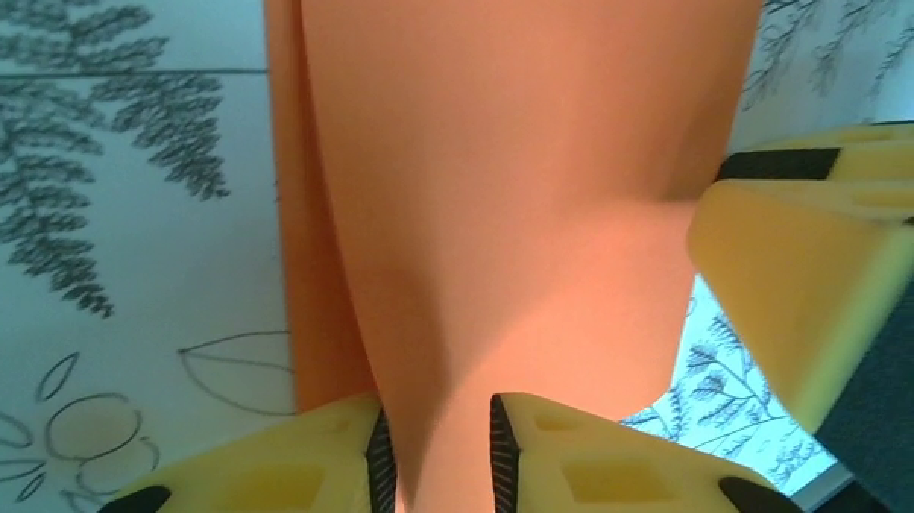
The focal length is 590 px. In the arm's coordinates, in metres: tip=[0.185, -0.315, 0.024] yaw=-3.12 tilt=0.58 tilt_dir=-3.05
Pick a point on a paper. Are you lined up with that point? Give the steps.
Paper: at (520, 110)
Where the gripper would land: (414, 384)
Error right in the image ≈ 0.021 m
Error up in the image ≈ 0.045 m
Image right, in the arm's axes = (cos(yaw), sin(yaw)) = (cos(-3.12), sin(-3.12)) = (-1.000, -0.022)
Image up, in the arm's axes = (-sin(yaw), cos(yaw)) = (0.022, -1.000)
Move = error right × image right + error up × image up = 0.021 × (-1.000, -0.022) + 0.045 × (0.022, -1.000) = (-0.020, -0.045) m
Goal = tip + move = (0.185, -0.315) + (-0.020, -0.045) = (0.165, -0.360) m
Distance to move = √((-0.020)² + (-0.045)²) = 0.049 m
Lined up (within 0.02 m)? 0.049 ≥ 0.02, so no
